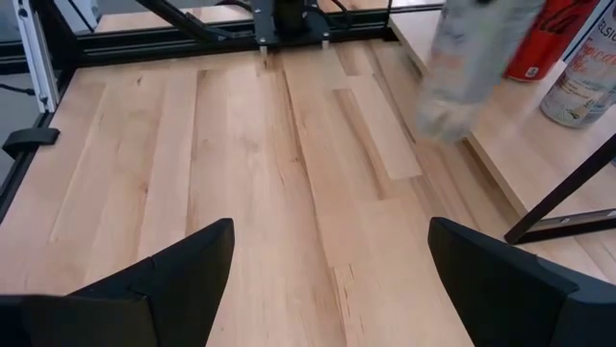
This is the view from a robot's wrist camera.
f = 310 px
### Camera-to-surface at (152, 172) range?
37.4 centimeters.

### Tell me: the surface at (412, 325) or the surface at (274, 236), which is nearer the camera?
The surface at (412, 325).

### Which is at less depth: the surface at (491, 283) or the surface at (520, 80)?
Should be the surface at (491, 283).

